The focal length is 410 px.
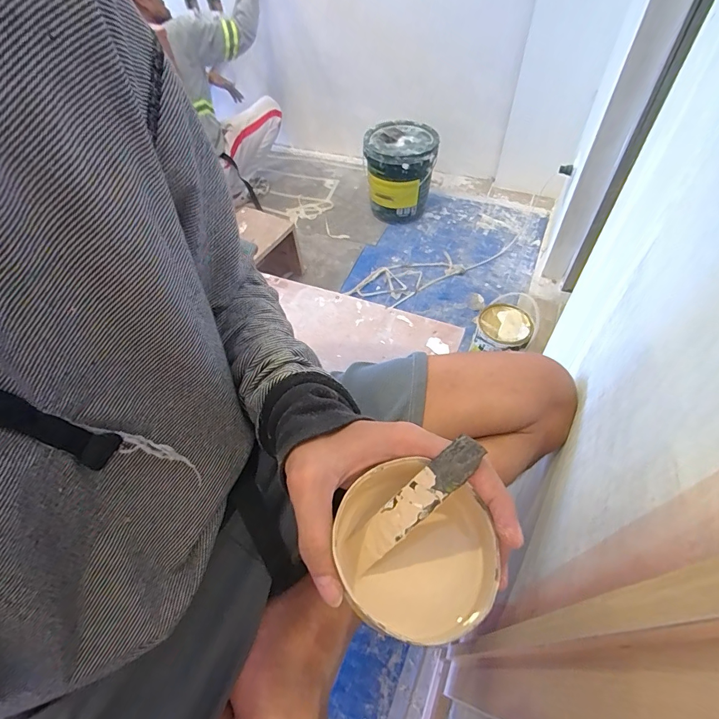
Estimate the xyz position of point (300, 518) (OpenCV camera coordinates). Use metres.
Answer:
(-0.030, 0.081, 0.208)

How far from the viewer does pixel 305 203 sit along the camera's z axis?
1.859 meters

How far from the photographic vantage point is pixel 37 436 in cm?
22.6

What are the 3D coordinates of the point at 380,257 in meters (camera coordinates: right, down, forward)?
(0.086, -0.408, 1.639)

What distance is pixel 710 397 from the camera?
22.2 centimetres

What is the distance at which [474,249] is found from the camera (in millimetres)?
1639

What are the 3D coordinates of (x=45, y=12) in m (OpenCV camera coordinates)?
(-0.136, -0.150, 0.176)

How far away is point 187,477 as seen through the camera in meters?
0.318

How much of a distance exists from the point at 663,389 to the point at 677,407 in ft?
0.094

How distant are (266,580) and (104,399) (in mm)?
260

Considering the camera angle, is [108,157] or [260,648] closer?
[108,157]

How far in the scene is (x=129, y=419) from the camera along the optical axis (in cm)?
27.7

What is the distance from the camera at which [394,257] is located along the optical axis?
5.412 ft

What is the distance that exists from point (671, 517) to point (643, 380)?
128 millimetres

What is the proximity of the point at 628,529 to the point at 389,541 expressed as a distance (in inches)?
6.42

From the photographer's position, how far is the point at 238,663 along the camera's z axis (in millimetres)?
366

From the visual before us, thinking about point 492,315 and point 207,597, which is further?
point 492,315

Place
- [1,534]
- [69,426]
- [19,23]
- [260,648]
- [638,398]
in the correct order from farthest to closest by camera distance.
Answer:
[260,648] → [638,398] → [69,426] → [1,534] → [19,23]

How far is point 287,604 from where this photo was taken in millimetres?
403

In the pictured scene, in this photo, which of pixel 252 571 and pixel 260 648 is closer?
pixel 260 648

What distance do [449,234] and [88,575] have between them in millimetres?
1688

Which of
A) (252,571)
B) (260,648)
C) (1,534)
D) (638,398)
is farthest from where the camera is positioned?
(252,571)

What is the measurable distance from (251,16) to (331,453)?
1869mm
